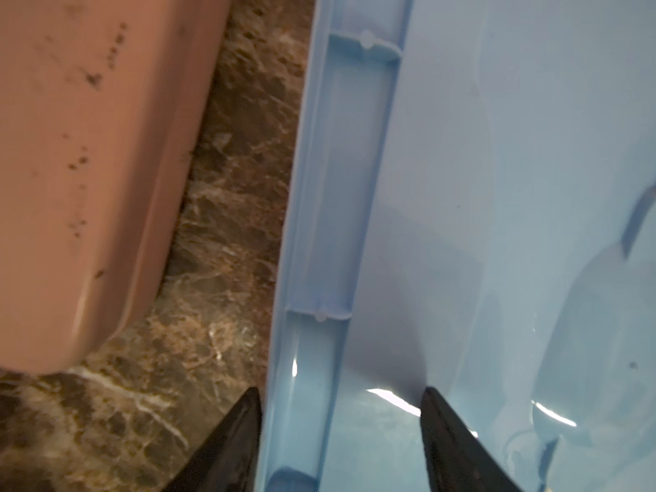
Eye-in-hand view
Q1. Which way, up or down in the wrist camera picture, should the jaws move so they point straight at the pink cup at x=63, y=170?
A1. Looks like up.

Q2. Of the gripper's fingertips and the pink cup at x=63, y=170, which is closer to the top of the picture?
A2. The pink cup at x=63, y=170 is closer to the top edge than the gripper's fingertips.

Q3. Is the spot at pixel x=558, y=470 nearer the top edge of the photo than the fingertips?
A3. No.

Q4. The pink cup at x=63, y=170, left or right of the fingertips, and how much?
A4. 2.3 inches to the left, more or less.

